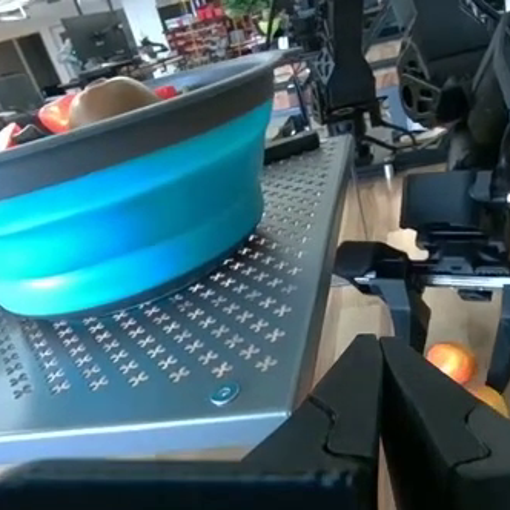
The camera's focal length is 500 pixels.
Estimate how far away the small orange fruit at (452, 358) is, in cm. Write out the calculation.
True span ≈ 3.3 cm
Endpoints: (434, 344), (473, 374)
Span in the image = √((473 − 434)² + (374 − 344)²) = 49 px
Distance from the camera = focal length × true span / span in the image = 500 × 3.3 / 49 = 33.7 cm
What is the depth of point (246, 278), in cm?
23.0
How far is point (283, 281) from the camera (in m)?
0.219
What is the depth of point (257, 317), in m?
0.197
